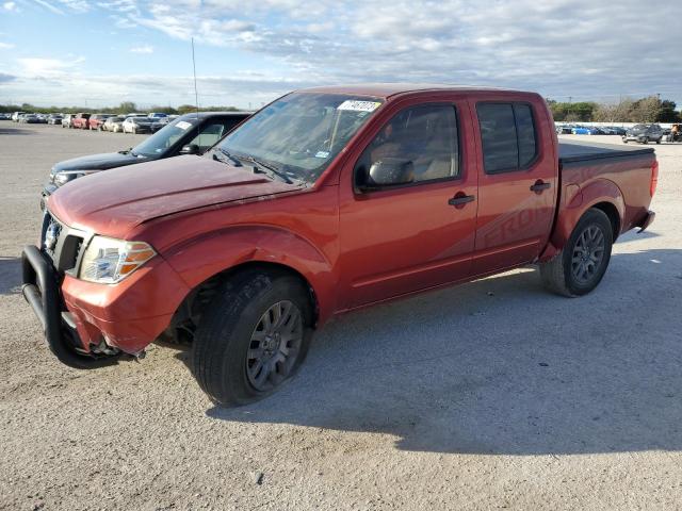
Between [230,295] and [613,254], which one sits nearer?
[230,295]

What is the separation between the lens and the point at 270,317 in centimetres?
352

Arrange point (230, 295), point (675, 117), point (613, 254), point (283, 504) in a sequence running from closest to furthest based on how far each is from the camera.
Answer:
point (283, 504) < point (230, 295) < point (613, 254) < point (675, 117)

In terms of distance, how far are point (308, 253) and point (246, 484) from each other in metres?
1.37

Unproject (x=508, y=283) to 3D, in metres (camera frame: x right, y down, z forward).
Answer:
(1.77, 0.30, 6.07)

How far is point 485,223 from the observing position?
453 cm

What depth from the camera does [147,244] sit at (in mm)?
2957

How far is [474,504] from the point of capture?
2.72m

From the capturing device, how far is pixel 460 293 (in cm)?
569

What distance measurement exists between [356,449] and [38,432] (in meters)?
1.74

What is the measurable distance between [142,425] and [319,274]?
135cm

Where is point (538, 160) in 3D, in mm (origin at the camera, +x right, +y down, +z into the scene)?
(1683, -812, 4910)

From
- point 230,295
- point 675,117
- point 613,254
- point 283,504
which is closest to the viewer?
point 283,504

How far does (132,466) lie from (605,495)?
2.34 m

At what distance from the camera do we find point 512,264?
5.01 meters

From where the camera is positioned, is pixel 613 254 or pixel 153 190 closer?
pixel 153 190

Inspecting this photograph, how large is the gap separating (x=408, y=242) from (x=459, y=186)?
62 centimetres

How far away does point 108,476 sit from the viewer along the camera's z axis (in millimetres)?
2832

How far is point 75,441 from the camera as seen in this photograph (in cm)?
310

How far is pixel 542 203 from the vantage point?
496 cm

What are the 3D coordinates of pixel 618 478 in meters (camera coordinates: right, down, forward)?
(1.41, 1.13, 2.92)

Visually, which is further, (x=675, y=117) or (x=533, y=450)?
(x=675, y=117)

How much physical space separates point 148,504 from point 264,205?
1.67 meters
